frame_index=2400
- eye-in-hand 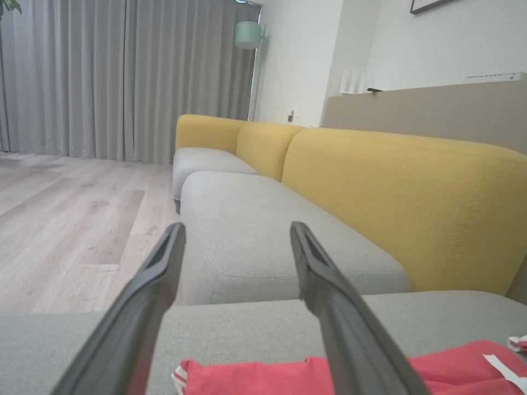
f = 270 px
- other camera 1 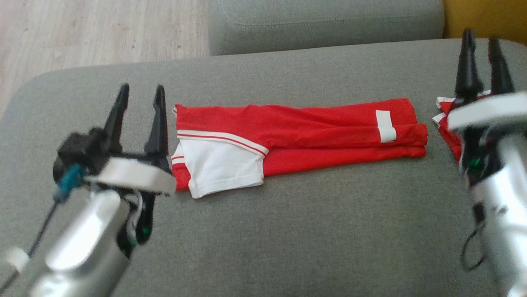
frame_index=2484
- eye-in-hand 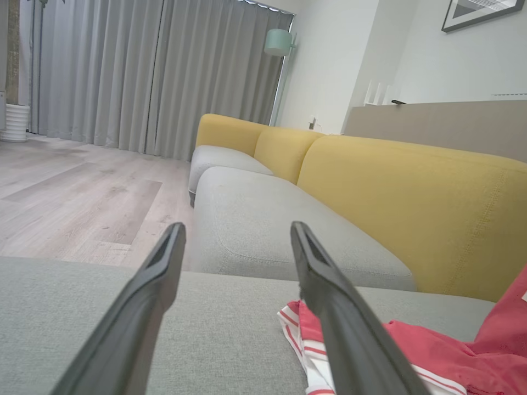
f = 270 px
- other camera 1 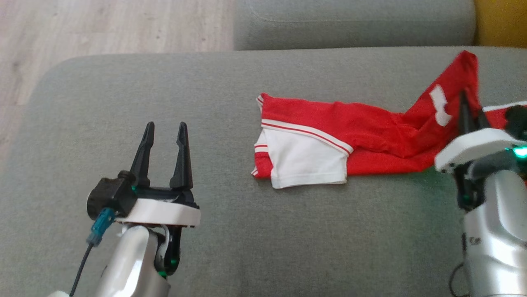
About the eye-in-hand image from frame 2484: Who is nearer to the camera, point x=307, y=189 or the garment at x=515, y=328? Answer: the garment at x=515, y=328
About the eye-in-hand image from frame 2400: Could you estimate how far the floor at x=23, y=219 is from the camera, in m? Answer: 1.29 m
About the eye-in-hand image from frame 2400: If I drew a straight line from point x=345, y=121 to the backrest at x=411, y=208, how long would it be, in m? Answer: 0.99 m
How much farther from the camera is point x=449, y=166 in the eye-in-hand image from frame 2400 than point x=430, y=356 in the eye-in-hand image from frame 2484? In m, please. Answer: 0.44 m
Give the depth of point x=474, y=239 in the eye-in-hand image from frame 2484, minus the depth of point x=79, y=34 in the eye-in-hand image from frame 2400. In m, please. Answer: -2.08 m
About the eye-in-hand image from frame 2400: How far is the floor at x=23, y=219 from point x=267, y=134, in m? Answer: 1.58 m
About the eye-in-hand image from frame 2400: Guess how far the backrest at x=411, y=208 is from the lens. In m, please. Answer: 0.80 m
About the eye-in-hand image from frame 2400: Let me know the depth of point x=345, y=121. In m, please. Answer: 1.66 m
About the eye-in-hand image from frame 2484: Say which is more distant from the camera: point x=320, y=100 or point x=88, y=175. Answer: point x=320, y=100
